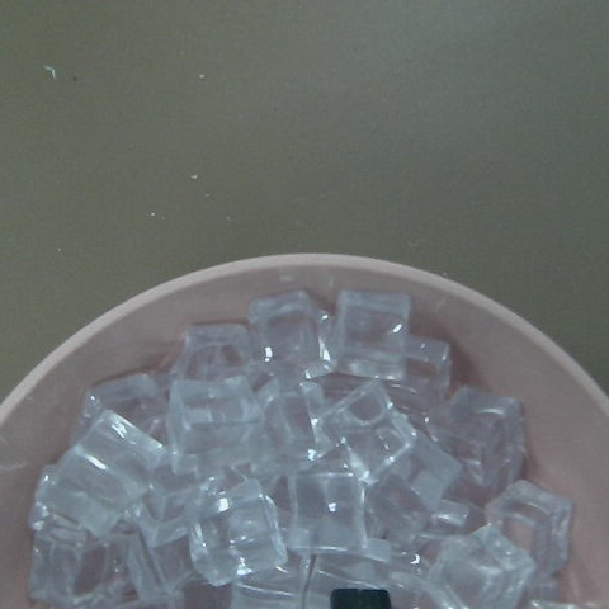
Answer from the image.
[INFO] width of the ice near (371, 329) in scene: 2.3 cm
